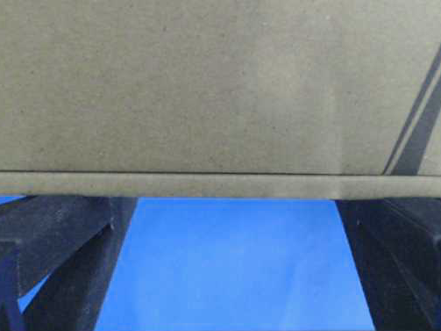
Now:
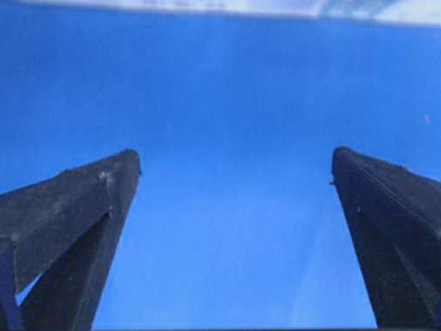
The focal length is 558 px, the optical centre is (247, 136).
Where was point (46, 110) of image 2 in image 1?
hidden
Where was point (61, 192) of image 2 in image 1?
on the gripper
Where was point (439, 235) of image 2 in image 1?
on the gripper
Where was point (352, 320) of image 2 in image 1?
out of view
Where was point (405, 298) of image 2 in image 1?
on the gripper
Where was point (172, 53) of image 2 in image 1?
hidden
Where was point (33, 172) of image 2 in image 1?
hidden
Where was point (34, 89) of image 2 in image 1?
hidden
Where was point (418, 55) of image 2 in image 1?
hidden
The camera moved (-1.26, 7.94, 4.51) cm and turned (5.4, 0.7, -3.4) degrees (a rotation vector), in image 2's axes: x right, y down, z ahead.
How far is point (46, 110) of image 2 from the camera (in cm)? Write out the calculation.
Same point in image 1: hidden, so can't triangulate
Depth by eye ~ 22.8 cm
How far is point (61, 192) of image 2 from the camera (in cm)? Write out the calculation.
Same point in image 1: it moves with the camera, so can't triangulate
Depth by eye ~ 11.0 cm
